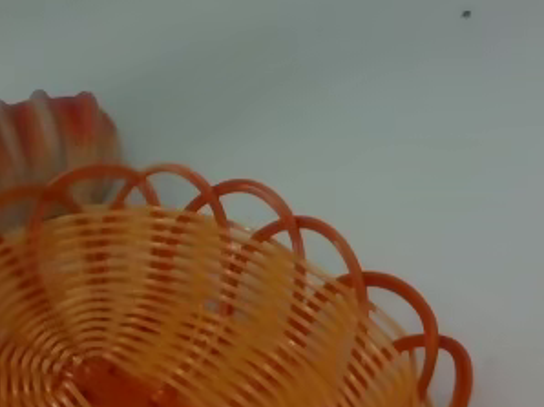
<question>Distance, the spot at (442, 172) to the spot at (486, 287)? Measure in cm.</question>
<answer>Roughly 6.9 cm.</answer>
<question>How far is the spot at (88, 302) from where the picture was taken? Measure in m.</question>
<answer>Around 0.363 m.</answer>
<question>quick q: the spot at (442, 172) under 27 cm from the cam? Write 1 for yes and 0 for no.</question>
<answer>0</answer>
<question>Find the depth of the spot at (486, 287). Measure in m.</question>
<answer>It's 0.364 m away.</answer>
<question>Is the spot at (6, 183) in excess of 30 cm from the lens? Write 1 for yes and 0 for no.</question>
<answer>1</answer>
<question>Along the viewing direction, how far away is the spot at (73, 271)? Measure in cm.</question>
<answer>Roughly 36.8 cm.</answer>
